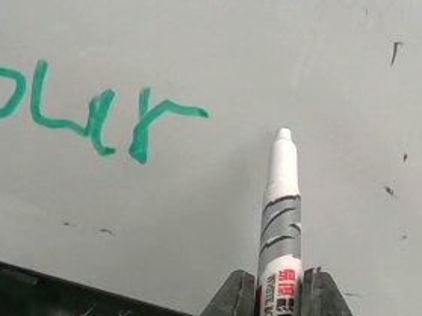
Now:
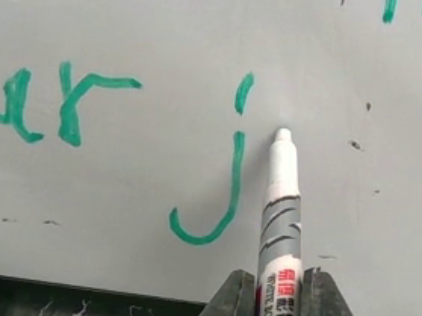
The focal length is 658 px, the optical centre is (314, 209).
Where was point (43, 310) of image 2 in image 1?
out of view
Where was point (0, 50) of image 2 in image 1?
[93, 72]
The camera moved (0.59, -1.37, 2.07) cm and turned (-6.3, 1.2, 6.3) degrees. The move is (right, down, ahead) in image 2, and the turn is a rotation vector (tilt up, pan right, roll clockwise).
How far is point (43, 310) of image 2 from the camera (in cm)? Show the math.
Same point in image 1: out of view, so can't triangulate
Estimated depth ≈ 24.7 cm
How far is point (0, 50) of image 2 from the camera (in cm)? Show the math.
Same point in image 1: (93, 72)
Lens distortion: small
With the camera's turn undone = (93, 72) rotated by (6.3, -1.2, -6.3) degrees = (53, 20)
Parallax in x = 53 - 0 = 53 px
Pixels from centre = 53 - 314 = -261 px
Depth = (focal length · move right - pixels from centre · move ahead) / parallax = (658 · 0.59 - (-261) · 2.07) / 53 = (388.22 - (-540.27)) / 53 = 928.49 / 53 = 17.5 cm
